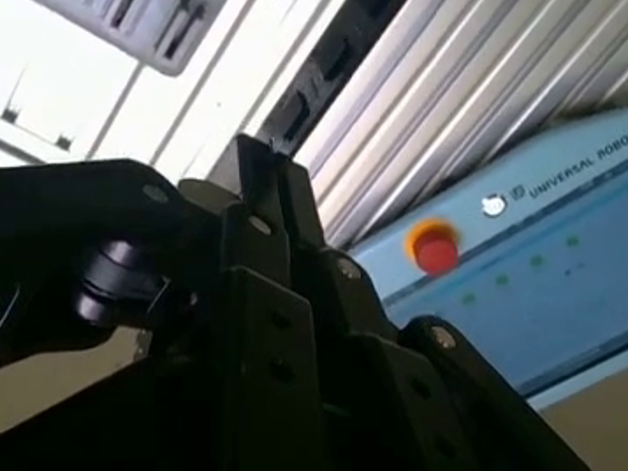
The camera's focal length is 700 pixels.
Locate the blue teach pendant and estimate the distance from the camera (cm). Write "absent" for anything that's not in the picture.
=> x=576, y=252, 52.1 cm
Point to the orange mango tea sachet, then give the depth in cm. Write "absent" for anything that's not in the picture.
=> absent
